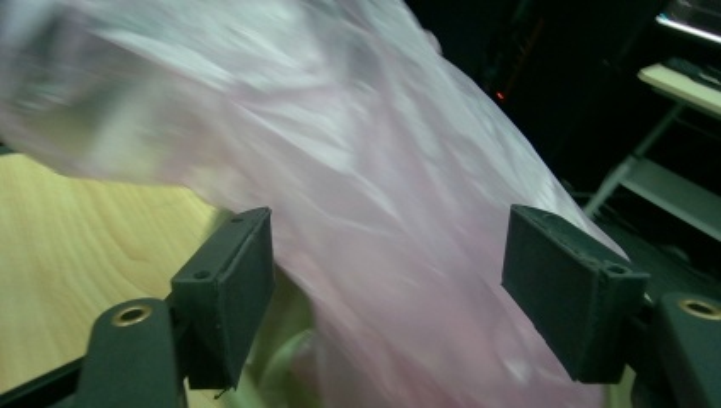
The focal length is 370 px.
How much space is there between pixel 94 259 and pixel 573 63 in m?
1.677

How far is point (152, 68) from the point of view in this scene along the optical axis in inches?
4.47

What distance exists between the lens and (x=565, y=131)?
4.836ft

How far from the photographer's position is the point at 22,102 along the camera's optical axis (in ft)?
0.341

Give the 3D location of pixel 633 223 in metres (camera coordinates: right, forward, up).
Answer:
(1.336, 1.792, -0.096)

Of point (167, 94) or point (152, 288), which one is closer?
point (167, 94)

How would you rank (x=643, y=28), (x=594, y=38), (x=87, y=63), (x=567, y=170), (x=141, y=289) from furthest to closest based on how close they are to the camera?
1. (x=567, y=170)
2. (x=594, y=38)
3. (x=643, y=28)
4. (x=141, y=289)
5. (x=87, y=63)

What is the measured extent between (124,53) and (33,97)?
0.090 ft

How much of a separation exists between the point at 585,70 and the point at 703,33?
36.4cm

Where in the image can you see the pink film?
(383, 221)

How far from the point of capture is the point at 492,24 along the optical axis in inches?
52.42

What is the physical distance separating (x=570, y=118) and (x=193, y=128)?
5.348ft

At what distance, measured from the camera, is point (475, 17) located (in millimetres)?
1320

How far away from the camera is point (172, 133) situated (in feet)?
0.391

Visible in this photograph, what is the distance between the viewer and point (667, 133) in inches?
58.94

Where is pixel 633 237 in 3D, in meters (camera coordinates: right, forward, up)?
(1.318, 1.768, -0.160)

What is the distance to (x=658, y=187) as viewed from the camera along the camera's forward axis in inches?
60.83

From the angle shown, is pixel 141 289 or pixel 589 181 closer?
pixel 141 289
